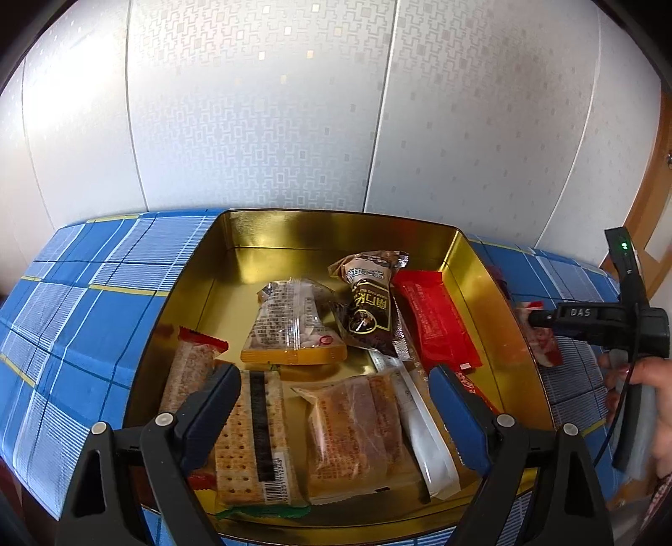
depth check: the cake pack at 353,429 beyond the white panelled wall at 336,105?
no
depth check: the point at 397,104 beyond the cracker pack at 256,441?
yes
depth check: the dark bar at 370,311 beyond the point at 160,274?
no
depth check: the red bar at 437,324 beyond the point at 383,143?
no
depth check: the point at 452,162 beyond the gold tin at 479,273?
yes
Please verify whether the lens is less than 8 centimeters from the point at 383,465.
no
